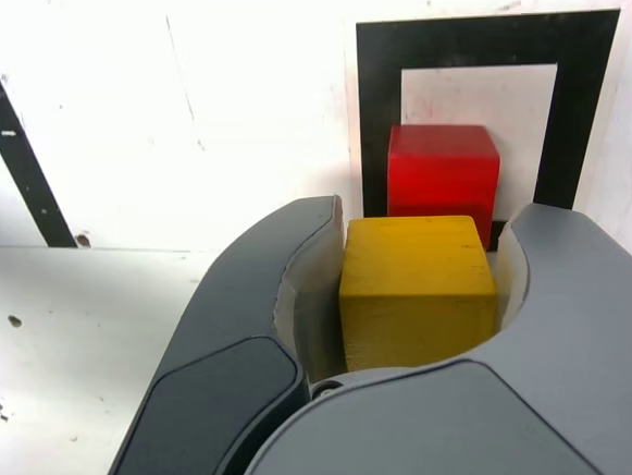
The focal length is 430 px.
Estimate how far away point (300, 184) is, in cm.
20.8
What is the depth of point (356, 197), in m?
0.21
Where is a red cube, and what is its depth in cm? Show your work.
Pixel: (442, 166)
Endpoints: (389, 174), (495, 188)
Size in the image = sqrt((495 - 389)**2 + (188 - 174)**2) = 107 px
Actual size ~ 3.9 cm
Depth = focal length * actual size / size in the image = 430 * 3.9 / 107 = 15.7 cm
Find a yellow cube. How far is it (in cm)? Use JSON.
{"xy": [430, 313], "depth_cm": 10.9}
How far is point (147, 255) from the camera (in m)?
0.24
